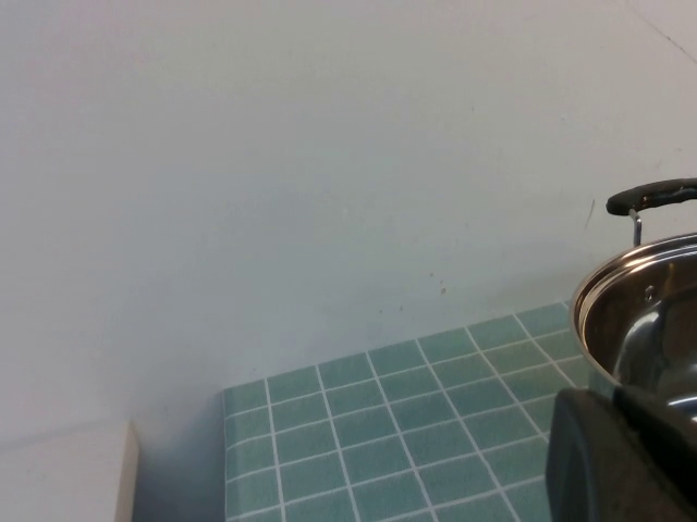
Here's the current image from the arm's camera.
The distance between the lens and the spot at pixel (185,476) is 67.5 cm.
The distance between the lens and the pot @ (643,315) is 44.8 cm.
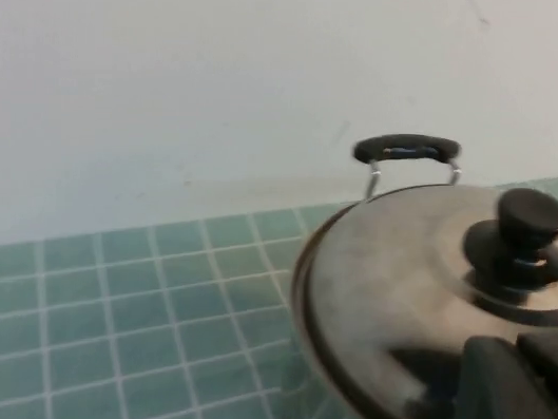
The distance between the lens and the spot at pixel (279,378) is 47.1 cm.
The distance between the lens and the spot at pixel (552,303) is 31.3 cm.
